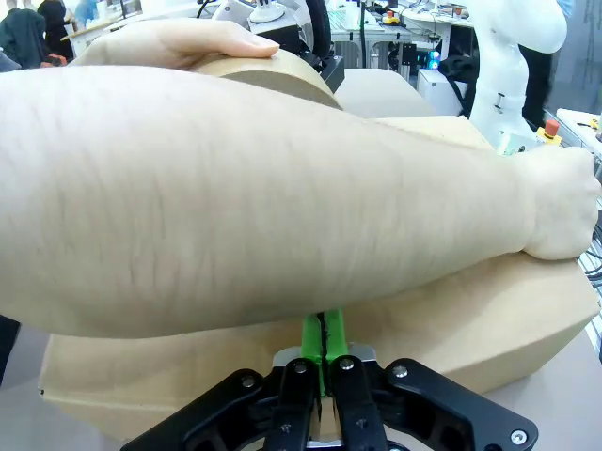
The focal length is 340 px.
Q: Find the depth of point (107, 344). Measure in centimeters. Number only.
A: 16.1
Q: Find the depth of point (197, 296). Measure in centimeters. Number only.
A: 9.9
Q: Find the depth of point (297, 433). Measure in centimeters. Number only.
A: 7.5
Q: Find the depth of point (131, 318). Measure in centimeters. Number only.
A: 9.7
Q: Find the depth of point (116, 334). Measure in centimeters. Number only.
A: 10.3
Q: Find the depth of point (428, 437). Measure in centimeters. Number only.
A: 9.0
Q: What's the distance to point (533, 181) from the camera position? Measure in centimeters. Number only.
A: 16.4
